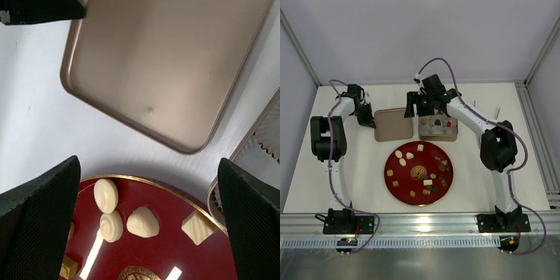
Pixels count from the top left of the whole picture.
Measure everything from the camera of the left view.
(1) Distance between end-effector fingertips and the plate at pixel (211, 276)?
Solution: Looks like 195 millimetres.
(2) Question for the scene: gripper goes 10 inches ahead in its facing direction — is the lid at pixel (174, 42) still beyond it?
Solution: No.
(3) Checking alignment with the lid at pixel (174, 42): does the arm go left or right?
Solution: Right, no doubt.
